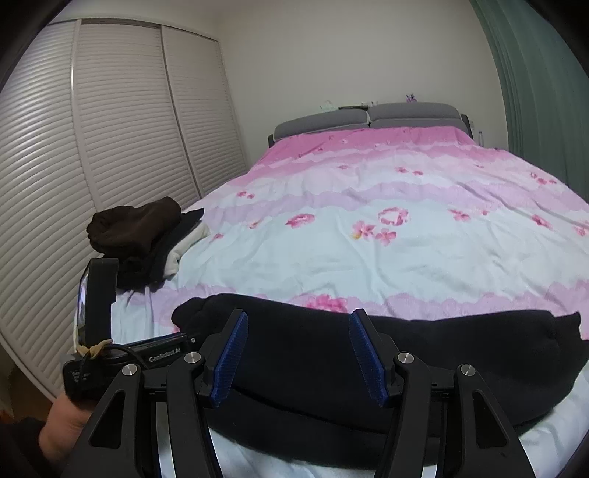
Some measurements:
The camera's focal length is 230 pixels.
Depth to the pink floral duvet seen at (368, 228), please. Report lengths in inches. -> Its depth is about 16.5 in.
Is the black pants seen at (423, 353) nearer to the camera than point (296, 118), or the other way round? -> the black pants seen at (423, 353)
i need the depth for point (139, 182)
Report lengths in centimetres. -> Point (139, 182) sits about 117.2 cm away.
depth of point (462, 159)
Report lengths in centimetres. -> 69.0 cm from the camera.
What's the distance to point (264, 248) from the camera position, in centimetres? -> Roughly 45.3 cm.
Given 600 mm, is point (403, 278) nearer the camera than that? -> yes
